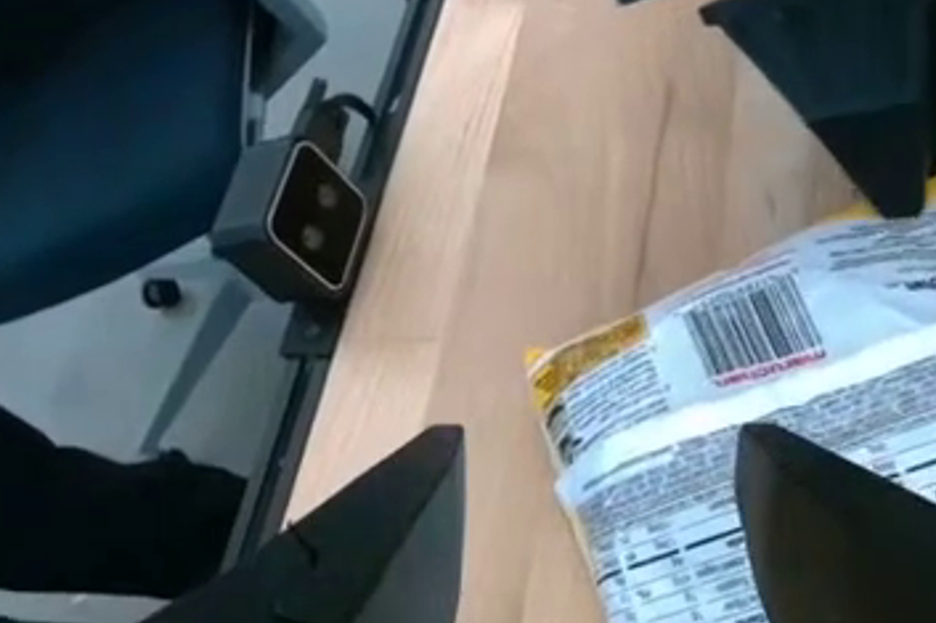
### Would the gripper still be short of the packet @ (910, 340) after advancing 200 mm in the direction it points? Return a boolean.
False

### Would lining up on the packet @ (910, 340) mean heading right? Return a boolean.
True

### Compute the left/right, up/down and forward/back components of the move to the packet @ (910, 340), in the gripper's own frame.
Right: 83 mm; down: 23 mm; forward: 93 mm

